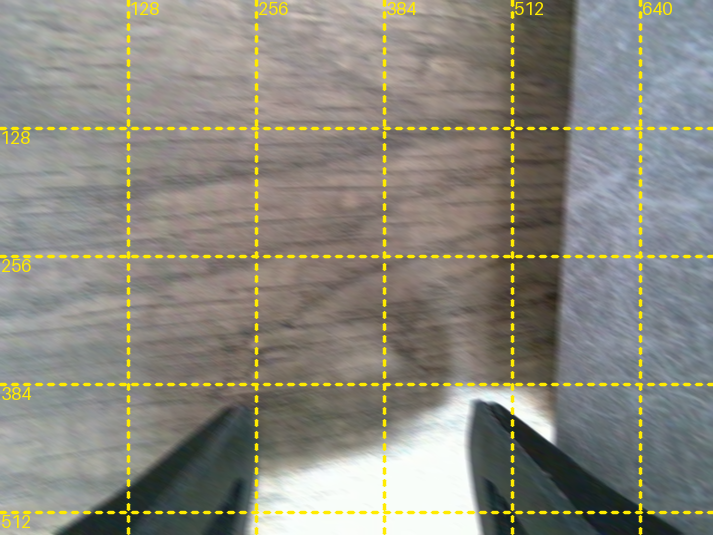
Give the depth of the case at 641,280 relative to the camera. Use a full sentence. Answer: The depth of the case at 641,280 is 66 mm.
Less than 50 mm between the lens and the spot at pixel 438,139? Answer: No.
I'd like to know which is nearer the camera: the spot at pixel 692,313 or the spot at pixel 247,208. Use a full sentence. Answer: Looking at the spot at pixel 692,313 and the spot at pixel 247,208, the camera sits closer to the spot at pixel 692,313.
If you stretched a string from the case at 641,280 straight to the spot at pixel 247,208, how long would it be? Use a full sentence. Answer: The distance from the case at 641,280 to the spot at pixel 247,208 is 72 mm.
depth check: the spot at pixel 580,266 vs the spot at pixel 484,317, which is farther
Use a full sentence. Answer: Of the two, the spot at pixel 580,266 and the spot at pixel 484,317, the farther is the spot at pixel 484,317.
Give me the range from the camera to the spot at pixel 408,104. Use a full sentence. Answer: The range from the camera to the spot at pixel 408,104 is 95 mm.
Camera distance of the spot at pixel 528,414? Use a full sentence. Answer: Relative to the camera, the spot at pixel 528,414 sits at a depth of 111 mm.
